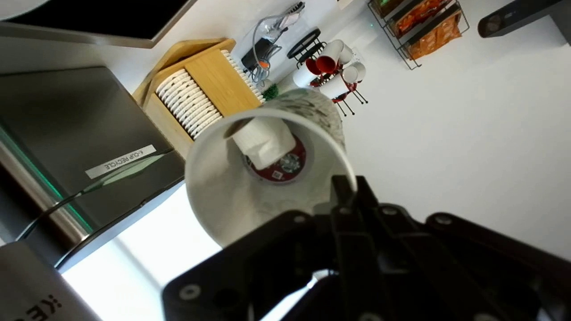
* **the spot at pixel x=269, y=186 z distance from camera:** 9 in
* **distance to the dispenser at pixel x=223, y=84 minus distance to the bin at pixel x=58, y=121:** 11 in
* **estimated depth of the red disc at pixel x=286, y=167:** 9 in
